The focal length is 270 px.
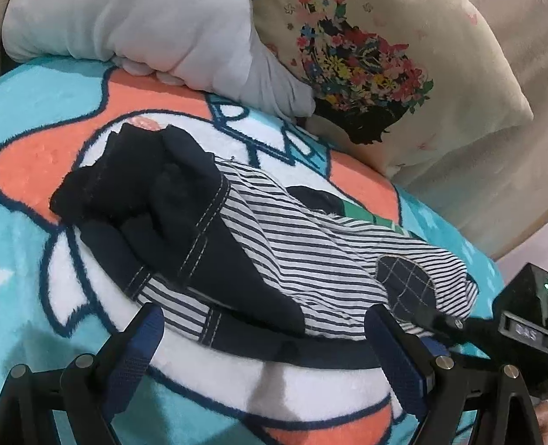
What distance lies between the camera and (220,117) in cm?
28.2

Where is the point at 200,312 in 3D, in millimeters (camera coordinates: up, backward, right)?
(-52, -143, -42)

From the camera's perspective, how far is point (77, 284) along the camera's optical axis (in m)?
0.119

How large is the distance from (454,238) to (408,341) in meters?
0.490

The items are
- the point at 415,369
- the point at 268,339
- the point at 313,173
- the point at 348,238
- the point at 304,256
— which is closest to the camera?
the point at 415,369

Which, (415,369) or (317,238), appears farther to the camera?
(317,238)

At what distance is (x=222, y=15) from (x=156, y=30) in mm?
69

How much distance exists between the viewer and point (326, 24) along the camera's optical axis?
0.709 ft

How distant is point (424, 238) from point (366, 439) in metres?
0.308

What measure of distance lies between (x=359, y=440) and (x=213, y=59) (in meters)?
0.372

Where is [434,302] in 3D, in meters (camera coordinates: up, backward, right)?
(-0.090, -0.257, 0.185)

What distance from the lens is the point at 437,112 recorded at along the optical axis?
0.260 metres

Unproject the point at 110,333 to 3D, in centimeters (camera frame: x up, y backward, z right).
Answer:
(-6.0, -11.5, -8.8)

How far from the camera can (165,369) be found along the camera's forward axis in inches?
4.72

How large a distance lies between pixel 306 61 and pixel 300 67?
0.039 ft

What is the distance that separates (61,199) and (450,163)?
1.782ft

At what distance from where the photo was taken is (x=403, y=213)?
0.365 metres

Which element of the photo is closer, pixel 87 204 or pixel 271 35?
pixel 87 204

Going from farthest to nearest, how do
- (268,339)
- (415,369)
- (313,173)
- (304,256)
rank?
(313,173) > (304,256) > (268,339) > (415,369)

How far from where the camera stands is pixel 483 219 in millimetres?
489

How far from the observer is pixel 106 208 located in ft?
0.454

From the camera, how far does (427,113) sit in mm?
265

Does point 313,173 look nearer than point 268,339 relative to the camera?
No
